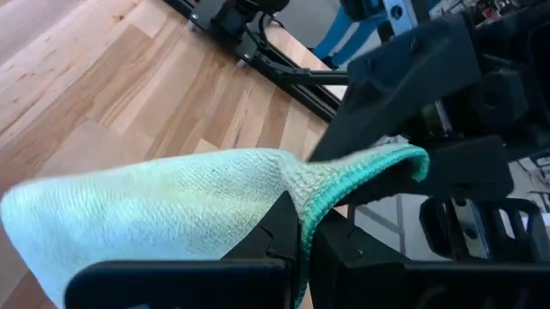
the spot at (161, 96) depth beyond the spot at (482, 130):
260 mm.
line length the spot at (197, 77) to the spot at (16, 130):
240 mm.
distance from camera to the spot at (39, 15):
338 mm.
distance camera to the spot at (230, 58):
514 mm.
nearest to cam (the spot at (16, 130)|the spot at (210, 66)):
The spot at (16, 130).
the spot at (197, 77) distance from lens:
450 mm.
